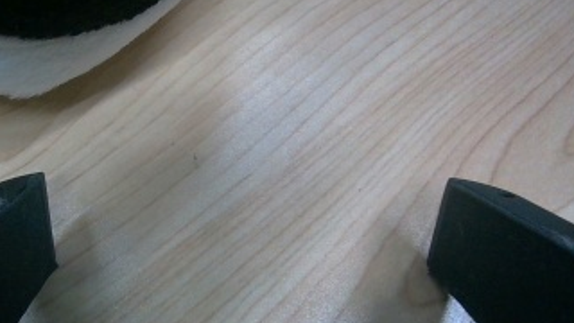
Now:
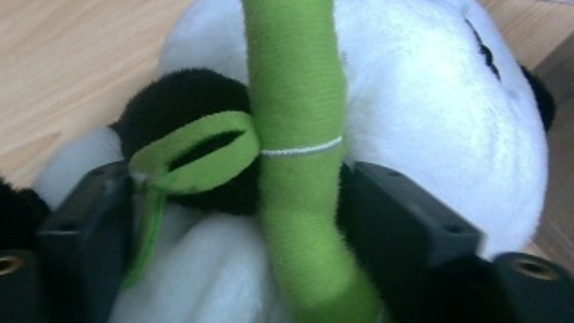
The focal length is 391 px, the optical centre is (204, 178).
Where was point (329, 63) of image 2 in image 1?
out of view
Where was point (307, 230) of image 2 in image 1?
out of view
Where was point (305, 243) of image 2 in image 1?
out of view
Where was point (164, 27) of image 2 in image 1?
out of view
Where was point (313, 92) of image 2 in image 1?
out of view
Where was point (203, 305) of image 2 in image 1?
out of view
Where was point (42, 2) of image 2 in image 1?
out of view
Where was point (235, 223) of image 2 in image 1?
out of view
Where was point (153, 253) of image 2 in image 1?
out of view
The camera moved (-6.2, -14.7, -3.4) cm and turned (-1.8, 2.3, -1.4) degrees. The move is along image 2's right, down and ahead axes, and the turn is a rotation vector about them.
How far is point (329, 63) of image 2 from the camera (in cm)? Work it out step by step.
In image 1: out of view, so can't triangulate
Estimated depth: about 7.5 cm
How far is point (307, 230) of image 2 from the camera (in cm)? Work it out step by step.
In image 1: out of view, so can't triangulate
Estimated depth: about 8.2 cm
